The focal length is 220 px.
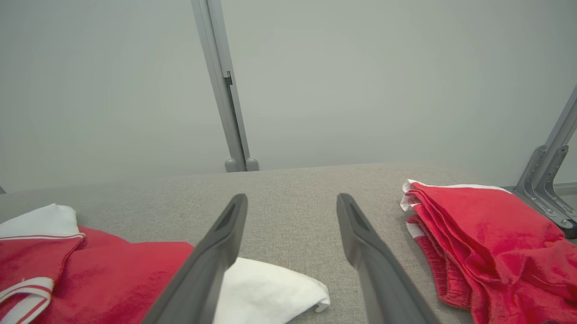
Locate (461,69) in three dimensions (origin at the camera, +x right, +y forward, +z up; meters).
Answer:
(0.462, 0.569, 0.294)

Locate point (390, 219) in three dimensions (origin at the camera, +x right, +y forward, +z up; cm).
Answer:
(12.7, 27.3, -4.8)

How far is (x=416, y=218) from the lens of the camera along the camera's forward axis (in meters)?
0.242

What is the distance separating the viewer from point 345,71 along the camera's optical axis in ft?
1.922

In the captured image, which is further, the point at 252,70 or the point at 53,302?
the point at 252,70

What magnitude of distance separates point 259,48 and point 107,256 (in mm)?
553

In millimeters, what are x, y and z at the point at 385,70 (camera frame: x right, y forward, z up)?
(260, 581, 291)

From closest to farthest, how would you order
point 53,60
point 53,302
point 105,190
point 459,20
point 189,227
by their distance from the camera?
point 53,302
point 189,227
point 105,190
point 459,20
point 53,60

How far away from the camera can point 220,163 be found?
0.757m

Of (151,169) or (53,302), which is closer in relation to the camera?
(53,302)

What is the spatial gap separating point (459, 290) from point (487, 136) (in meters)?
0.731

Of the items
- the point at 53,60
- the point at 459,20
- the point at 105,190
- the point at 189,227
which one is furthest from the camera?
the point at 53,60

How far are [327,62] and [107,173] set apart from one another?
82.5cm

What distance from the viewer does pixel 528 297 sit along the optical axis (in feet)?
0.508

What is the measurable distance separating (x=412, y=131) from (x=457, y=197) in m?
0.499

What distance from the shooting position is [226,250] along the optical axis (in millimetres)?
80

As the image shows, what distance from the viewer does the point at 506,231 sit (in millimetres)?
196

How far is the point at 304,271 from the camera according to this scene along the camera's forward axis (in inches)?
8.58

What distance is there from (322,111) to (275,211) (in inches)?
17.33

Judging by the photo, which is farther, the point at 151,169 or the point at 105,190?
the point at 151,169

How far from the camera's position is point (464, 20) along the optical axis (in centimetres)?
51.0

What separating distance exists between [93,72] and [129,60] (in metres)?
0.118

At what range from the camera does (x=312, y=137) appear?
69.3cm
